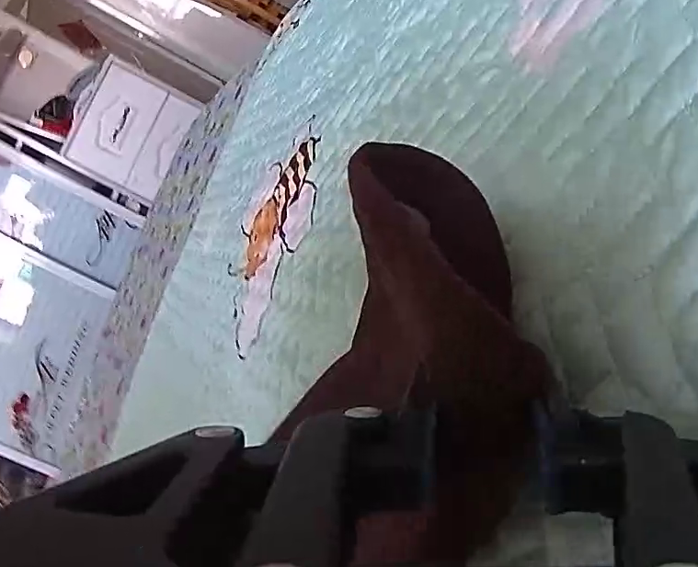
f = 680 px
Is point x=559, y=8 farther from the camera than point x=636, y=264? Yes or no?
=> Yes
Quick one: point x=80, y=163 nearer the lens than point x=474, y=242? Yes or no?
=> No
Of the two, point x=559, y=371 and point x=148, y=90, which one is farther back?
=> Point x=148, y=90 is deeper.
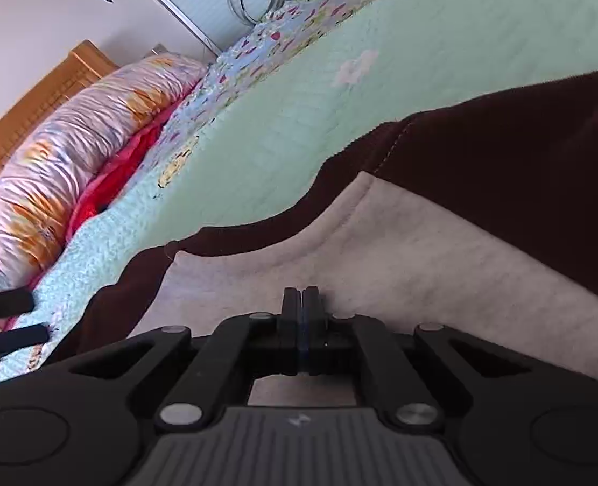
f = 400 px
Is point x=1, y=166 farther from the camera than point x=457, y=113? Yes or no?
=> Yes
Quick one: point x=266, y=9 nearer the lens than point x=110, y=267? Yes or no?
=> No
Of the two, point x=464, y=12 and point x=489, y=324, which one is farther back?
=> Point x=464, y=12 is deeper.
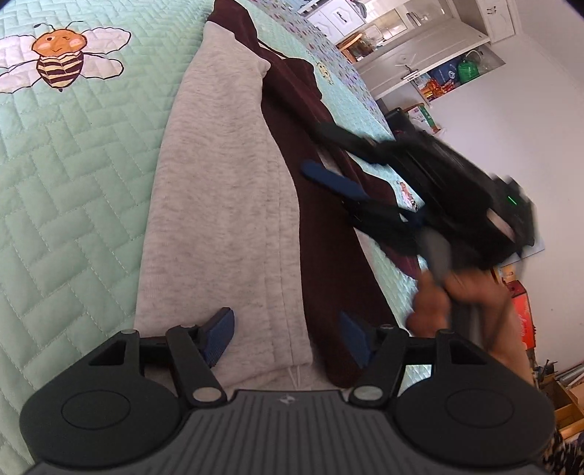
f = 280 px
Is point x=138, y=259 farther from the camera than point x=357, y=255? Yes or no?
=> No
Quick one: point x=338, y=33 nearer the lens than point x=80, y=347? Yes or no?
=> No
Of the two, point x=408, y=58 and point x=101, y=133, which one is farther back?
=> Point x=408, y=58 is deeper.
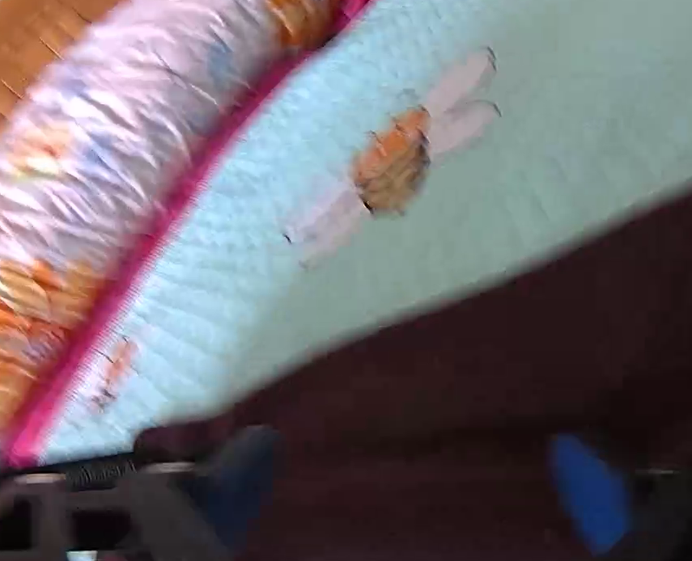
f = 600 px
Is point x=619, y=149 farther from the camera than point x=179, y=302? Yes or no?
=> No
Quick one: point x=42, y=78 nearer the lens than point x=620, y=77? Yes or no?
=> No
